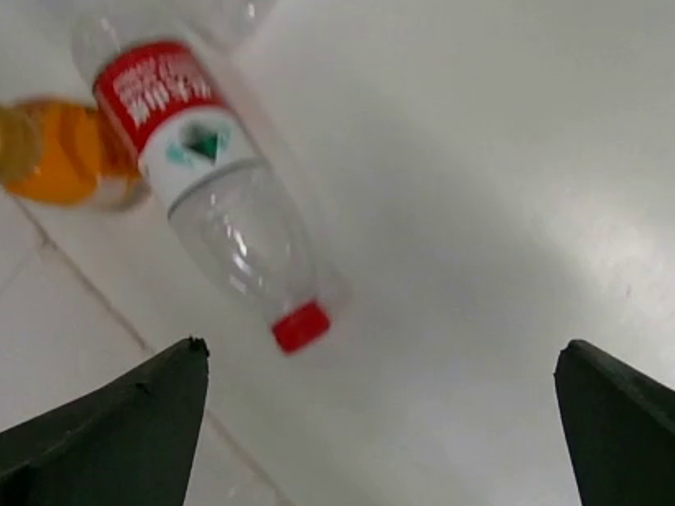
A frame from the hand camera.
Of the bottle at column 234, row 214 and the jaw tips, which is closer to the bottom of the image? the jaw tips
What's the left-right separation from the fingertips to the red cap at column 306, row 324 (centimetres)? left 4.4
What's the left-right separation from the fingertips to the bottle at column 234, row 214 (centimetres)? left 8.4
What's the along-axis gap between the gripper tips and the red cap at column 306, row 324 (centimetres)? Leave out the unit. 12.7
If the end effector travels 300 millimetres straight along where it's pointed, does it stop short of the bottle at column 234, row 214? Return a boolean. false
